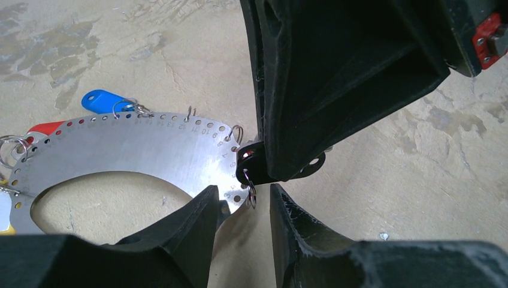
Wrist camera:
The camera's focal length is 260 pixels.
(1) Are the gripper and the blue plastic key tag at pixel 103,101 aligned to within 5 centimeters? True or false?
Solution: false
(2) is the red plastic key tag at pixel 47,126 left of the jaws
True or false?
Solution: true
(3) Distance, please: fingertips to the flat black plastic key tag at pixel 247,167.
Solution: 3 centimeters
